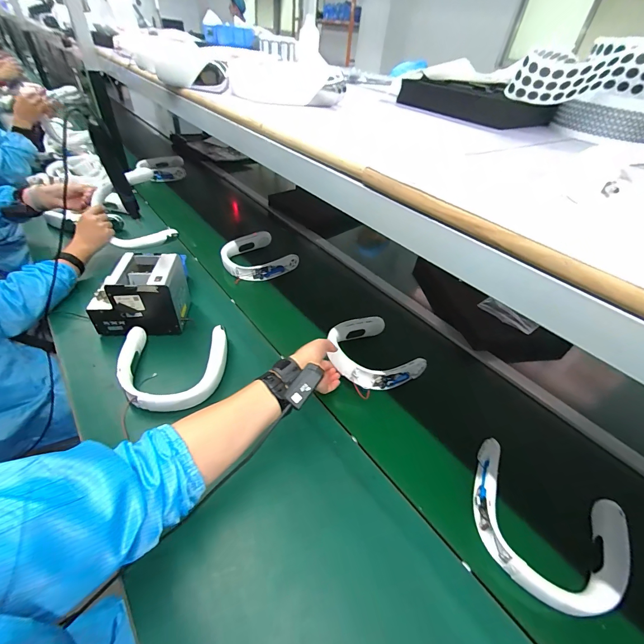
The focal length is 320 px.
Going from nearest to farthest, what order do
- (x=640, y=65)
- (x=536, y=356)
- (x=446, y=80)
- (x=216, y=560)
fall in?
(x=216, y=560) → (x=640, y=65) → (x=446, y=80) → (x=536, y=356)

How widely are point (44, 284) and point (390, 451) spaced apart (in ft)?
2.839

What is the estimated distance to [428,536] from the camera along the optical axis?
50.4 centimetres

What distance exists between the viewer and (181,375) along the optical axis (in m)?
0.699

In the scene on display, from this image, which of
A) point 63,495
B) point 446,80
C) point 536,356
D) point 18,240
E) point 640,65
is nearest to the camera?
point 63,495

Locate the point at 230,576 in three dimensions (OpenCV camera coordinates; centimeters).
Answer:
(-12.7, 35.2, 44.4)

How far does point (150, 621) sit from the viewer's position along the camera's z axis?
39.9 centimetres

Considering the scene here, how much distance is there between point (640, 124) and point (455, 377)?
0.644m

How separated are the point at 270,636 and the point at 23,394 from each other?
847 millimetres

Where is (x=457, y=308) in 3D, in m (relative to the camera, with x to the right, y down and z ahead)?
(0.450, -0.046, 1.065)

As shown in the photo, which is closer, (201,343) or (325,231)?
(201,343)

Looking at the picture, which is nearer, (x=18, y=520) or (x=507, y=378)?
(x=18, y=520)

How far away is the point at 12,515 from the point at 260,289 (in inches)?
32.13

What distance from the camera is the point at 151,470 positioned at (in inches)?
14.58

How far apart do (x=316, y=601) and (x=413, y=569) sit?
148 mm

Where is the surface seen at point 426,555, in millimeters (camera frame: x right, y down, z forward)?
(159, 355, 486)

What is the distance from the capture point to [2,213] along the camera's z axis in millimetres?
924

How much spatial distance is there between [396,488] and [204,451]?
33.2cm

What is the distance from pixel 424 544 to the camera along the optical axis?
0.496 m

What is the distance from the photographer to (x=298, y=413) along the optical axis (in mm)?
634

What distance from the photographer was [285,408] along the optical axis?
1.562 feet

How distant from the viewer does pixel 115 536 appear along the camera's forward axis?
1.027 feet

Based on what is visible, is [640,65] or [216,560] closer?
[216,560]
